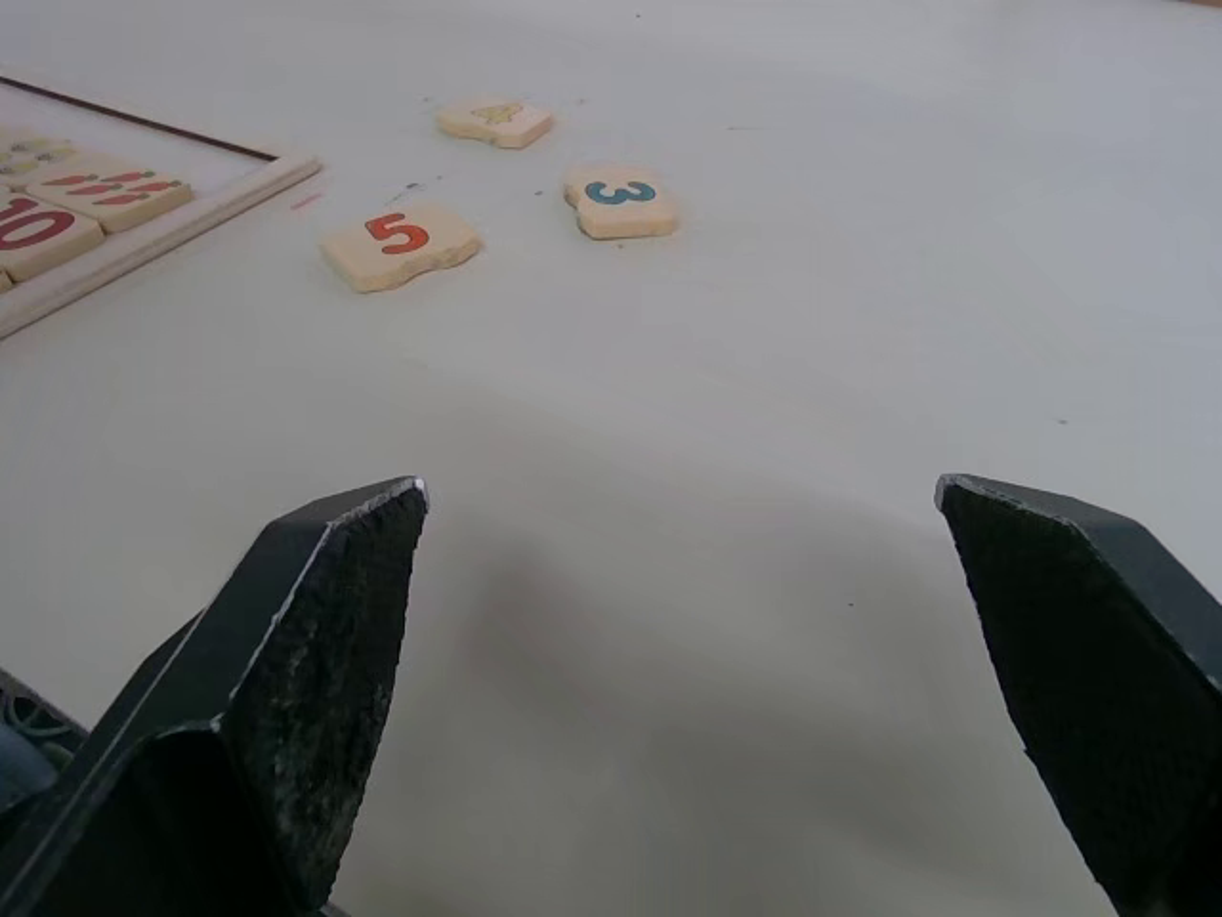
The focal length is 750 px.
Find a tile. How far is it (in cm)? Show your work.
Pixel: (379, 253)
Endpoints: (337, 269), (464, 223)
Size in pixels = sqrt((464 - 337)**2 + (269 - 223)**2) = 135 px
True size ~ 3.7 cm
Distance = focal length * true size / size in pixels = 750 * 3.7 / 135 = 20.6 cm
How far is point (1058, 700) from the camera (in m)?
0.07
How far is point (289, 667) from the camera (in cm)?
6.3
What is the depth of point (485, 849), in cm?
9.3
